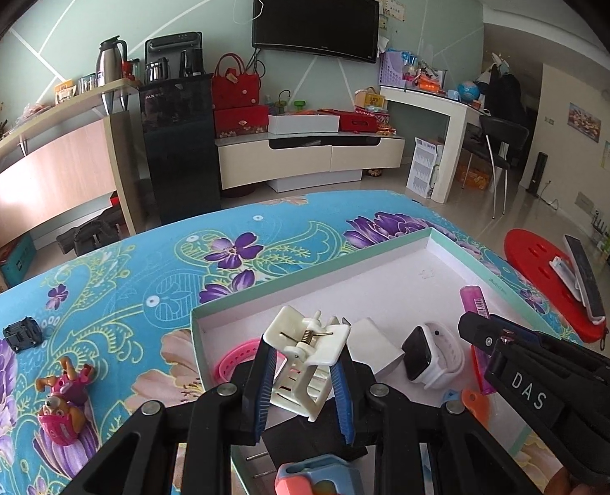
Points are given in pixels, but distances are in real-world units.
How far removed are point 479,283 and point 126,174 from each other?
3.595 feet

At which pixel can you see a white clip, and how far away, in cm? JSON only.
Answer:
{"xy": [305, 355], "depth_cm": 10.4}

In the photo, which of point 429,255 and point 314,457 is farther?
point 429,255

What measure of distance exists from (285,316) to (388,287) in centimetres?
16.5

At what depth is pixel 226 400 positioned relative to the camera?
2.55 inches

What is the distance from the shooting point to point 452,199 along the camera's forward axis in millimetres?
1703

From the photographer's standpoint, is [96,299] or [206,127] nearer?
[96,299]

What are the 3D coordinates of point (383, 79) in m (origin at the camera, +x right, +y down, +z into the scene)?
(0.613, -1.347, 1.617)

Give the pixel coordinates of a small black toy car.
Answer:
(23, 334)

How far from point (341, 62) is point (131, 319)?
1951 mm

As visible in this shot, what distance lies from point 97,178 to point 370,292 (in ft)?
4.496

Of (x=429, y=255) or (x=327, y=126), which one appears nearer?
(x=429, y=255)

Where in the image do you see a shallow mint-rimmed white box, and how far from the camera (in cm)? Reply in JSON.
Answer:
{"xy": [313, 271], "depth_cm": 23.1}

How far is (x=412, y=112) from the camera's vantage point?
1936mm

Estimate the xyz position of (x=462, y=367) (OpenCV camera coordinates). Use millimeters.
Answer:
(117, 84, 145)

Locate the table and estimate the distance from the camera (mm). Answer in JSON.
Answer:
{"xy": [138, 273], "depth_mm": 245}

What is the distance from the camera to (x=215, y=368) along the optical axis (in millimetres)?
161

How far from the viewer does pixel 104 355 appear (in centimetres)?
16.2

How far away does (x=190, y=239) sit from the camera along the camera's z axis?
0.970 feet

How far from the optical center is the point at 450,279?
0.261 meters

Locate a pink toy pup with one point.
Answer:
[61, 401]

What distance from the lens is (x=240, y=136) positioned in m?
1.238
